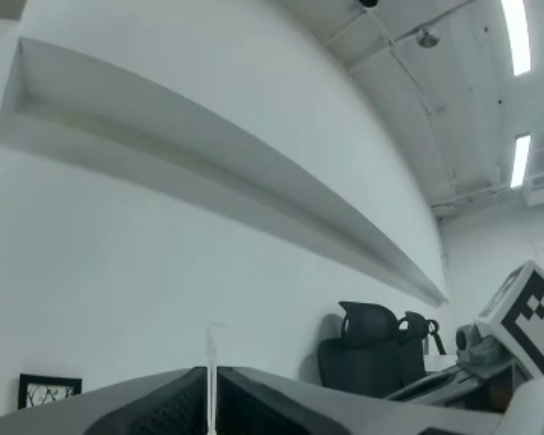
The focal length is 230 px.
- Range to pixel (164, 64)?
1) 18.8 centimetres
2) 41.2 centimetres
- 2
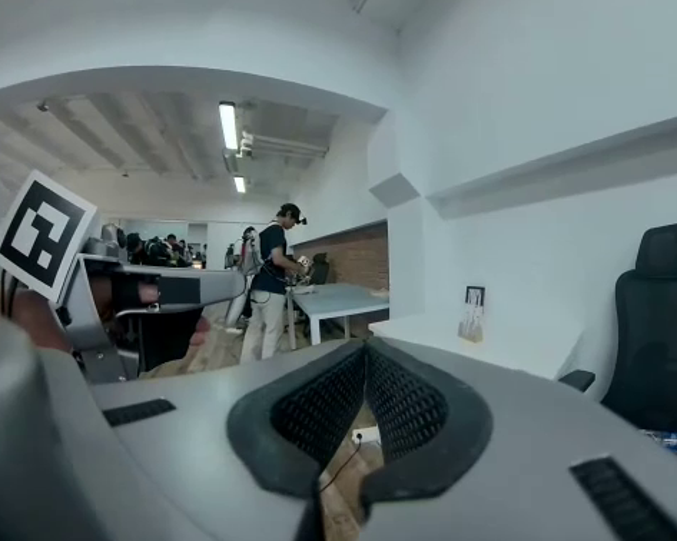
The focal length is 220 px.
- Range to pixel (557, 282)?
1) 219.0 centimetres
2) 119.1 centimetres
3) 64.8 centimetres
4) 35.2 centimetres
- 3
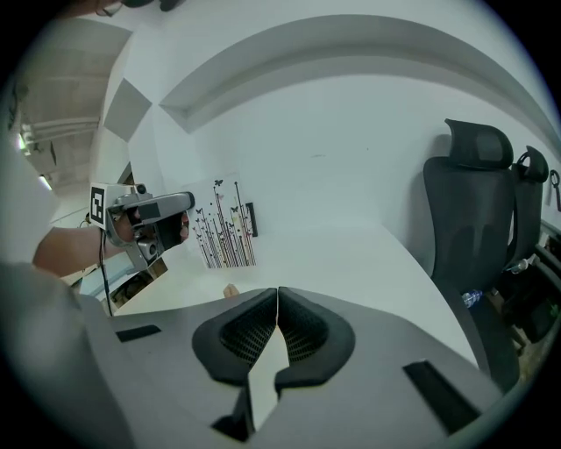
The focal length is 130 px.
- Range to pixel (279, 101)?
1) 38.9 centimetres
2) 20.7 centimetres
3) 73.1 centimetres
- 1
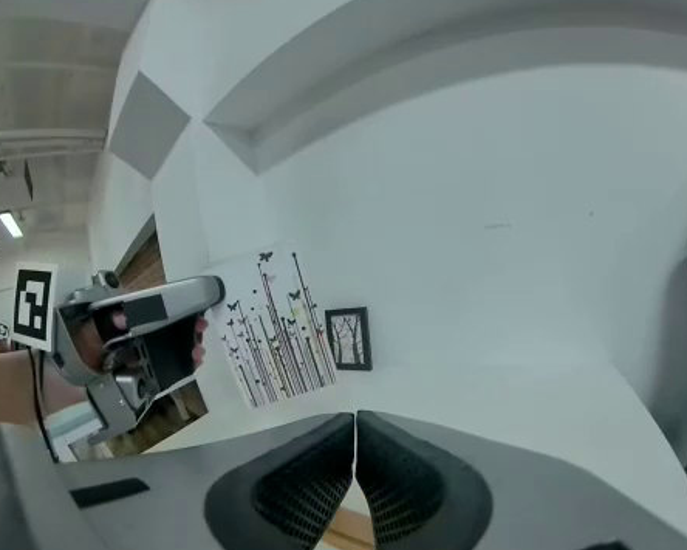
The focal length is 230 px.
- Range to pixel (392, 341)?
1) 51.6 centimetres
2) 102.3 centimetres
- 1
